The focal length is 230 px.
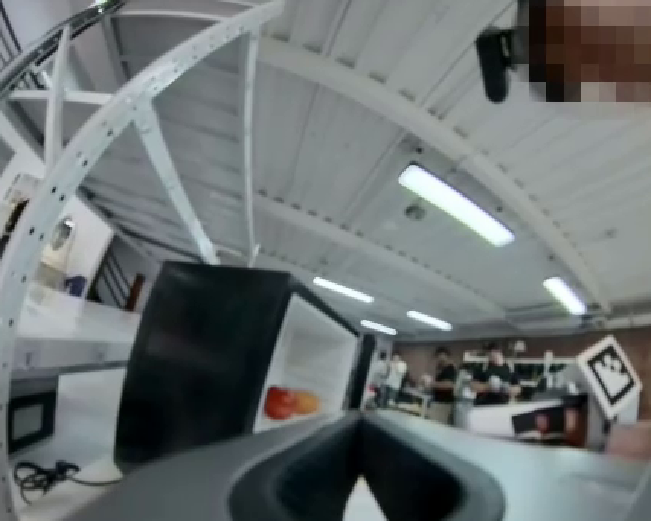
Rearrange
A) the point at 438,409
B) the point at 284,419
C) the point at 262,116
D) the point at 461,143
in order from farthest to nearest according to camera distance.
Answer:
the point at 438,409
the point at 262,116
the point at 461,143
the point at 284,419

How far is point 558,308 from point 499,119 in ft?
12.695

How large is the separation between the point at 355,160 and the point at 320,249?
6.580ft

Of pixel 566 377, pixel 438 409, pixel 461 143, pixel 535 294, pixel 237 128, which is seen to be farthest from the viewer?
pixel 535 294

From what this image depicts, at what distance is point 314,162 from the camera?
2.347 meters

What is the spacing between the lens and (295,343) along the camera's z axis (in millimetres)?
669

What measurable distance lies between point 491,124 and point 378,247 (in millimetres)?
2252

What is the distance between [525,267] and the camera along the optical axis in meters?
2.485

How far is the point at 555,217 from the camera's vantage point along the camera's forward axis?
1.668 m

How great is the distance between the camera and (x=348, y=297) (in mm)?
4857

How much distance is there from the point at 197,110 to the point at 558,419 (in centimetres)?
123.5

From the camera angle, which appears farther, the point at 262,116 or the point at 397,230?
the point at 397,230

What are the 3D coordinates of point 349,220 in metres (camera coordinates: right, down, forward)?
(0.318, -0.545, 3.072)

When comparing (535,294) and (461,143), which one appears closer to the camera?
(461,143)

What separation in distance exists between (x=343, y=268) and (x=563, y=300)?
3.635 meters

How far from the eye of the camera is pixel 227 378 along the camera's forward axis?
27.5 centimetres

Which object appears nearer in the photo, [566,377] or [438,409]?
[566,377]

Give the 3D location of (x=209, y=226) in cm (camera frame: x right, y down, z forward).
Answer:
(-94.2, -29.5, 182.7)

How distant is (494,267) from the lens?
2.783 meters

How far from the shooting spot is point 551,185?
4.751 ft

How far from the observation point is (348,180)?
7.988 ft

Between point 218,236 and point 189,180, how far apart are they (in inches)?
29.86

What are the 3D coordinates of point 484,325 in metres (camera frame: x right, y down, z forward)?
(3.713, 1.439, 4.457)
